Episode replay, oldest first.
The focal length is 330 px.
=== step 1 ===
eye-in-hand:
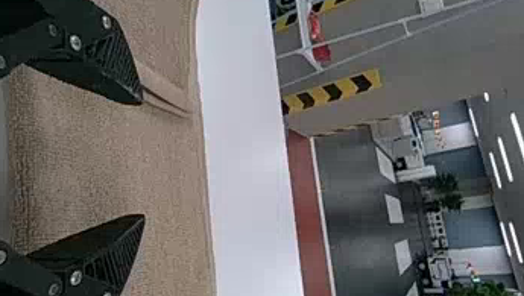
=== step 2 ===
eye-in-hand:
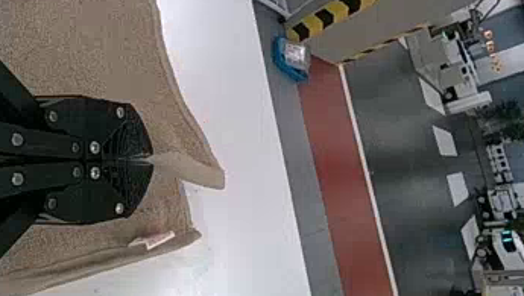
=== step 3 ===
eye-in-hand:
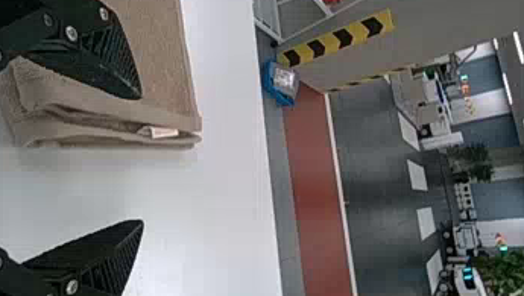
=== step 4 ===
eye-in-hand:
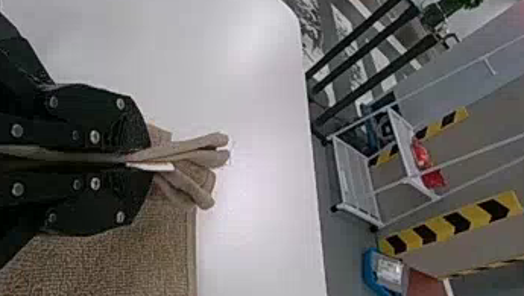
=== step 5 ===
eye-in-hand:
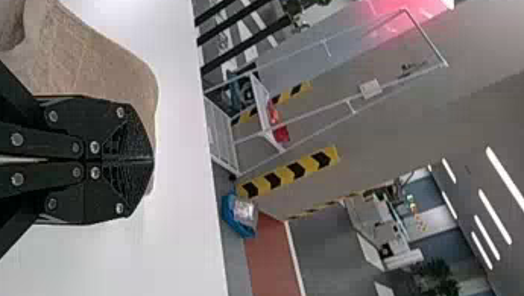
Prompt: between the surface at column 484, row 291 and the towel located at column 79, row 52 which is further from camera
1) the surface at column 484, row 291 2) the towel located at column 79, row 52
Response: 1)

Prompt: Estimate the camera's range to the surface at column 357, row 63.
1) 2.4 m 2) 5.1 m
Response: 1)

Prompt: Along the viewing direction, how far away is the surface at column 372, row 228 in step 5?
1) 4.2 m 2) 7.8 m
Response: 2)

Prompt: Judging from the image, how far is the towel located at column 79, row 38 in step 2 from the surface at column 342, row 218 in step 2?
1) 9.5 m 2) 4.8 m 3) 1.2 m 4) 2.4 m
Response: 4)

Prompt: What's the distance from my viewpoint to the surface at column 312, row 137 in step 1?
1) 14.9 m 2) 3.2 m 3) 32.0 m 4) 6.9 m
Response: 2)

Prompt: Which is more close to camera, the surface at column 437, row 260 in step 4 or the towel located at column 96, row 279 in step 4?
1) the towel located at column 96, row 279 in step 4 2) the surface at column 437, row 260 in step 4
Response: 1)

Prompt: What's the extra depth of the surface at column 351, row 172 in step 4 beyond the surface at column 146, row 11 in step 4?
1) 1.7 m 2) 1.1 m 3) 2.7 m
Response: 1)

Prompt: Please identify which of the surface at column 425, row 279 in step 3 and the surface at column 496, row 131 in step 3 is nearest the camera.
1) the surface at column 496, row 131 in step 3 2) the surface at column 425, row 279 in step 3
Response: 2)

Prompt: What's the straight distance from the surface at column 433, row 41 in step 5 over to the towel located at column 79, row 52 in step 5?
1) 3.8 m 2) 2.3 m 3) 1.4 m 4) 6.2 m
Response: 2)

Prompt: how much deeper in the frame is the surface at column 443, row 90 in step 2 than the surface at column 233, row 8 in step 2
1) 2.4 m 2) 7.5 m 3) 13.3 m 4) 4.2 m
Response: 2)

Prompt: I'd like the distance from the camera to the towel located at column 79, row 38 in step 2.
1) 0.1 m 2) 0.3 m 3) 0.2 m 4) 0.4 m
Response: 2)

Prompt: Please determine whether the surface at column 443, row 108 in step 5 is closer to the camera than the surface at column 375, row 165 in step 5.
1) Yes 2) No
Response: 1)

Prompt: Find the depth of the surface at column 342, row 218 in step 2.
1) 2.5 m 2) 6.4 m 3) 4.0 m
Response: 1)

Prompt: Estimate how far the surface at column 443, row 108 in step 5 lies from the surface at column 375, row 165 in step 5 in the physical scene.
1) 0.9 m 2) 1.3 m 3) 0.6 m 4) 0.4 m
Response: 3)

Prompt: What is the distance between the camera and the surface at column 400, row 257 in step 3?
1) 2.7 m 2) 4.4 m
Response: 2)

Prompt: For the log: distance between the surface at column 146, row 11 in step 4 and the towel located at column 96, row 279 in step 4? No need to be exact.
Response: 0.3 m.

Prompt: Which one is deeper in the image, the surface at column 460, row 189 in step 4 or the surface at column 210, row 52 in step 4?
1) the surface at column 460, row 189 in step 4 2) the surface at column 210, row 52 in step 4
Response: 1)

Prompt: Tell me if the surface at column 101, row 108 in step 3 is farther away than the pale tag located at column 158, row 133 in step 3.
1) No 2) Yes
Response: 1)

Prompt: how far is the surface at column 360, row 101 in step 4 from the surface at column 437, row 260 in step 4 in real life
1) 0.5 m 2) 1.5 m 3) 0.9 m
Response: 2)

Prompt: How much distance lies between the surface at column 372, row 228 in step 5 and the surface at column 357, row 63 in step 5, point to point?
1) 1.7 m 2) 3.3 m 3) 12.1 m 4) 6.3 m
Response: 4)

